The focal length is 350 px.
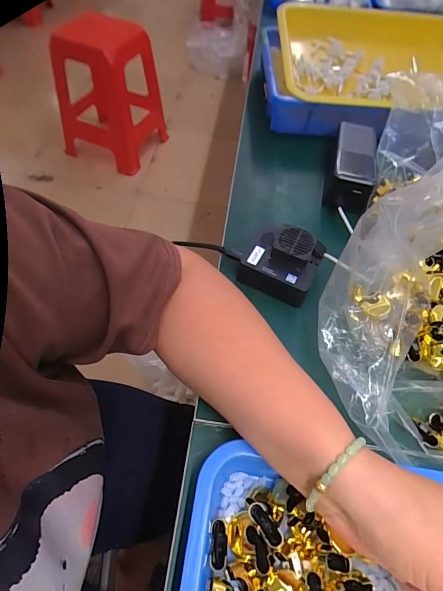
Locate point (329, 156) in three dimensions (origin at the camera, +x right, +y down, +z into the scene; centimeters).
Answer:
(16.5, -21.1, 54.0)

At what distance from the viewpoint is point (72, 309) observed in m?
0.235

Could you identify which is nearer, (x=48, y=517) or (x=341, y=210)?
(x=48, y=517)

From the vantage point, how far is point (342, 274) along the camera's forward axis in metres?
0.359

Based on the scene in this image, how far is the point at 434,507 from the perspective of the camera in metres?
0.199

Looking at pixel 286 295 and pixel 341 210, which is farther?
pixel 341 210

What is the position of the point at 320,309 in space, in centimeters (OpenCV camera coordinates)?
(9.2, 1.3, 32.9)

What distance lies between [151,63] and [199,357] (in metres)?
1.552

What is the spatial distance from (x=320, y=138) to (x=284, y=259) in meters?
0.286

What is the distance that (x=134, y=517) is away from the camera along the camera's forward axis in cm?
52.5

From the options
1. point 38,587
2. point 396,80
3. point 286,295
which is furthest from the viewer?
point 396,80

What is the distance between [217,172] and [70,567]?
1.471m

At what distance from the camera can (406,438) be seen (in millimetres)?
311

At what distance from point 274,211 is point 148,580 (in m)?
0.641

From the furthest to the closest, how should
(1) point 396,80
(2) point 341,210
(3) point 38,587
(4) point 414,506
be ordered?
(1) point 396,80
(2) point 341,210
(3) point 38,587
(4) point 414,506

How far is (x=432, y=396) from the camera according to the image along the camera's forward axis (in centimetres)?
32.4

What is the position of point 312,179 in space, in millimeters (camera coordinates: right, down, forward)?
(130, -167, 509)

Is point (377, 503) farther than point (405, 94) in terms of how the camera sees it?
No

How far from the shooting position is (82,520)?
0.286 metres

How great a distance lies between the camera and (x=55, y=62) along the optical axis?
4.358ft

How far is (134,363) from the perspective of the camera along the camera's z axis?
0.691 m

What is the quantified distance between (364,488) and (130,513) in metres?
0.439

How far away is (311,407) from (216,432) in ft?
0.337
